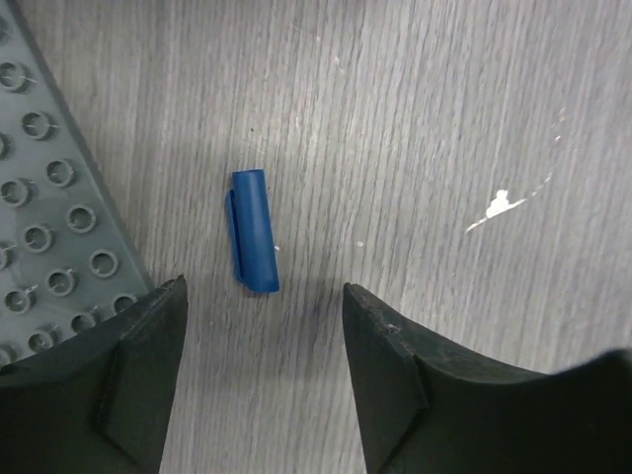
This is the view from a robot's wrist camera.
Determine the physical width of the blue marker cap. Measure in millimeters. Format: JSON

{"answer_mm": 15}

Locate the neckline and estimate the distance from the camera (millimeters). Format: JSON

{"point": null, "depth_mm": null}

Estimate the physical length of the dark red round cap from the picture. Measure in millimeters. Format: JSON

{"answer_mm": null}

